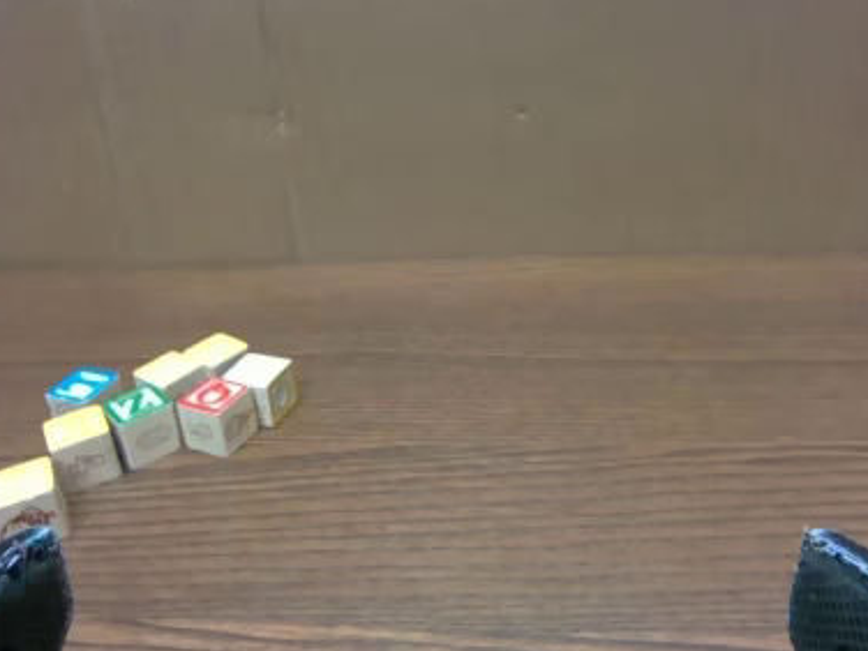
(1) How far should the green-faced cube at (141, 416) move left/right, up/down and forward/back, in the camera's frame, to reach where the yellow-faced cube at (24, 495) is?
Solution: 3.5 cm to the left, 2.8 cm down, 5.4 cm back
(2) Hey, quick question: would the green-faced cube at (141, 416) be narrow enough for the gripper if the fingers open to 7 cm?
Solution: Yes
